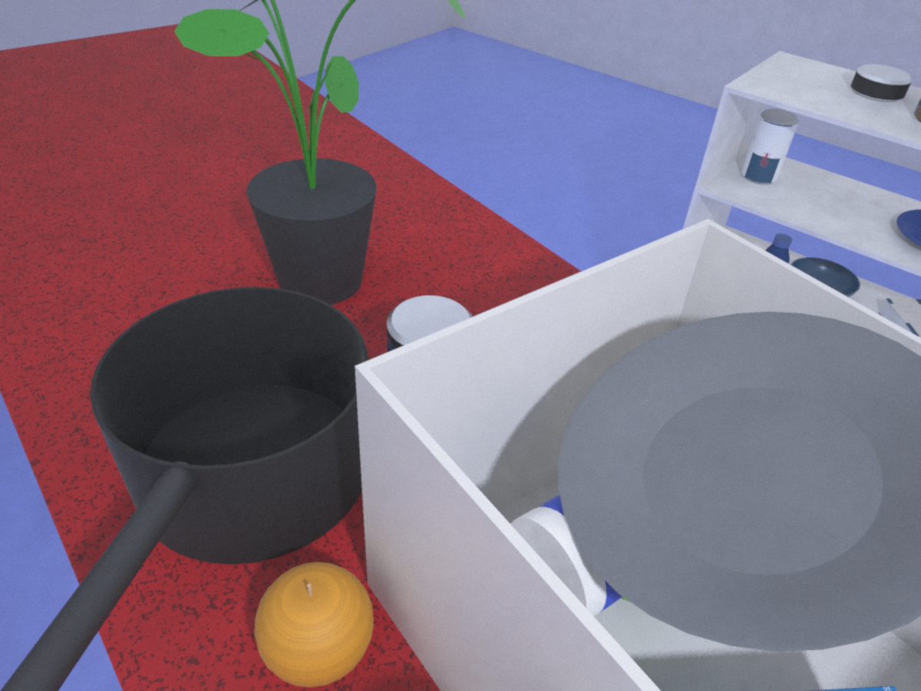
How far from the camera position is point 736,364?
1.471 feet

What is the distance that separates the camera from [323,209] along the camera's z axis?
0.709 meters

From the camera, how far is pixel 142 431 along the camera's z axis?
0.604m

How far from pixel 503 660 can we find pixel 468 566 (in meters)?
0.054

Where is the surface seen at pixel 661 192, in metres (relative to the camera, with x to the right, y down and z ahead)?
(0.811, -0.619, 2.894)

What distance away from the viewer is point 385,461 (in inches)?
15.97

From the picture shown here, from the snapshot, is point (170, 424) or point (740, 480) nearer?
point (740, 480)

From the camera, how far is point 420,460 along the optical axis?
1.189ft

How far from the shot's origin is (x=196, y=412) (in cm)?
65.0

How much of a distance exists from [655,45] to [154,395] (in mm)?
3634

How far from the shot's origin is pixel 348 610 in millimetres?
449

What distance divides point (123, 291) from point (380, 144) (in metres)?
0.466

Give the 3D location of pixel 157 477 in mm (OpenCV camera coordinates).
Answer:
(-201, 88, 477)

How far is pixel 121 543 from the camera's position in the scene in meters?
0.405

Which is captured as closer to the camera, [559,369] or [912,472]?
[912,472]

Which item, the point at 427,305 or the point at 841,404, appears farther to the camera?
the point at 427,305

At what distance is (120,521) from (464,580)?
0.331m
